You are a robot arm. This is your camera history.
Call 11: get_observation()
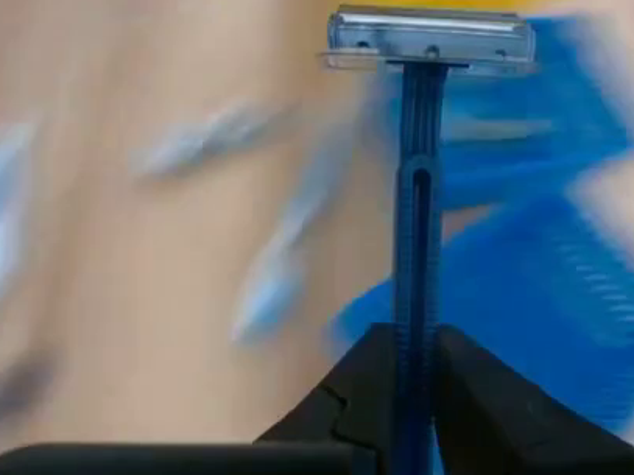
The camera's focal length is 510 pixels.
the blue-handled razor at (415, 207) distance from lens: 0.09 meters
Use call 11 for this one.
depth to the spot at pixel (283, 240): 0.29 meters
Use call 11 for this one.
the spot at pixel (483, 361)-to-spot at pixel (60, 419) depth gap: 0.15 meters
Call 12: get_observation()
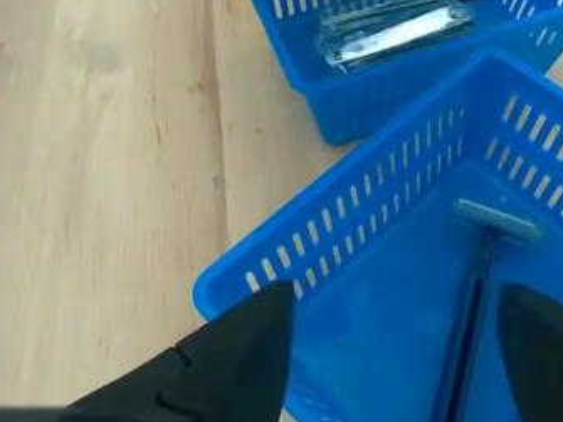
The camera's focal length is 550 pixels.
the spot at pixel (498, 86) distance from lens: 0.21 meters
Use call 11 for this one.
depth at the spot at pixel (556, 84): 0.32 meters
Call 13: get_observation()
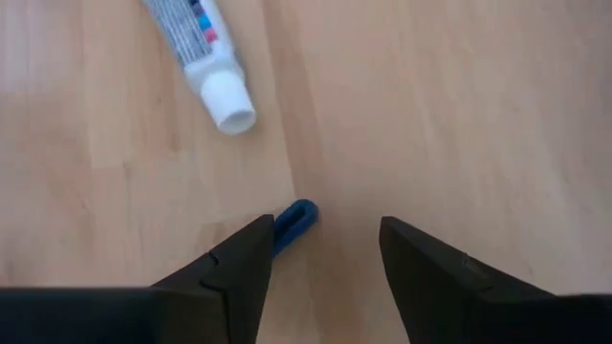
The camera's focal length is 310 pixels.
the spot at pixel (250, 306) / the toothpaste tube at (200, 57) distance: 0.09 meters
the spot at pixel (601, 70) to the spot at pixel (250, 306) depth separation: 0.03 meters
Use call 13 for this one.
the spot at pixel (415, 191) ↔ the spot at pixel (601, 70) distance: 0.08 meters
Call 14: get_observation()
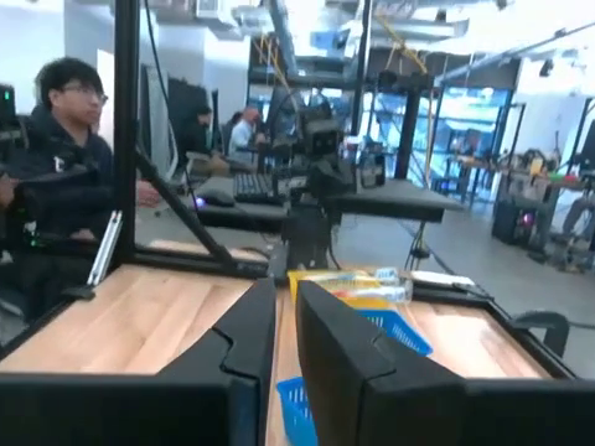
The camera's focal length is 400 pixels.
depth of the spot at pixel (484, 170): 5.02 meters
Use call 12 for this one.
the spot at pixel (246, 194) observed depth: 0.26 meters
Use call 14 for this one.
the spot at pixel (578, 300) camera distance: 3.39 meters
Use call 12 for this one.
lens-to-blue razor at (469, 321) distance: 0.21 meters
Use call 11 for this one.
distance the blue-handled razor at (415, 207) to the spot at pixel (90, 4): 0.34 meters
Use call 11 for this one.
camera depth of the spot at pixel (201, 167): 0.30 meters
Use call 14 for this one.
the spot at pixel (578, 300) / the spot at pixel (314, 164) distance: 3.59 meters
